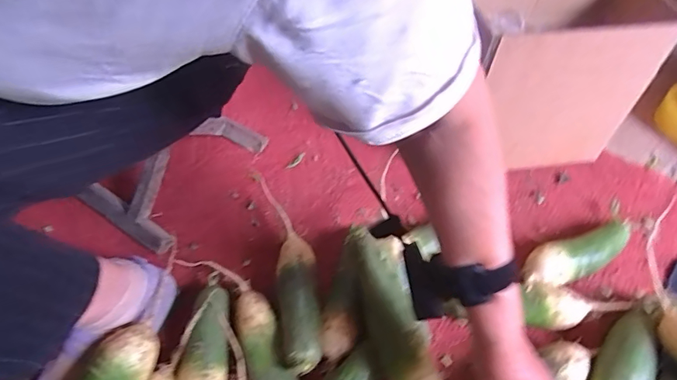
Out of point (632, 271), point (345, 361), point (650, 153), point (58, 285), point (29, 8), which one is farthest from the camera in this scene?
point (650, 153)

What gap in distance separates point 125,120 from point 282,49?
7.26 inches

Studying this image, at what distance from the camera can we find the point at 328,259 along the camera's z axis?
2.226ft

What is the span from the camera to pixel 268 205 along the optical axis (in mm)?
716

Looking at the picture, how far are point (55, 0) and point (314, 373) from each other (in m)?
0.488

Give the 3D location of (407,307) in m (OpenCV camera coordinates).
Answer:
(0.078, 0.133, 0.528)

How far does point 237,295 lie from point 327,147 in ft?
0.972

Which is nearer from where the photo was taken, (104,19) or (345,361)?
(104,19)

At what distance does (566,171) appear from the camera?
75.4cm

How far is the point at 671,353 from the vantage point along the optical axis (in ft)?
1.786

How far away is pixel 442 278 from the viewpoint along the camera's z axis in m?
0.424

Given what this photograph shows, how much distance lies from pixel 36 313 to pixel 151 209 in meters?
0.346

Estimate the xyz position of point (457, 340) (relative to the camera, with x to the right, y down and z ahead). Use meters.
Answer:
(0.158, 0.200, 0.618)

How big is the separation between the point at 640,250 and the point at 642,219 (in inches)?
2.26

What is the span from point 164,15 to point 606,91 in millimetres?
619

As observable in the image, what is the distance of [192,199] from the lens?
2.418ft

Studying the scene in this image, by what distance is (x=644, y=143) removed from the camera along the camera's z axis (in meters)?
0.800

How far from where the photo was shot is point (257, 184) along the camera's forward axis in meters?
0.734

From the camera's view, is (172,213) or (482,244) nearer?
(482,244)

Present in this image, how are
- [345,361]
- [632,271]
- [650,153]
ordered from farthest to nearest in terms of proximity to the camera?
[650,153]
[632,271]
[345,361]

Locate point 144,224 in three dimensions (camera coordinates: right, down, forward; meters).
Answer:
(-0.289, 0.051, 0.692)

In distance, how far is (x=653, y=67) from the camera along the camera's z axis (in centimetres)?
61.2

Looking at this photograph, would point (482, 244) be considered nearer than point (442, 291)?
Yes
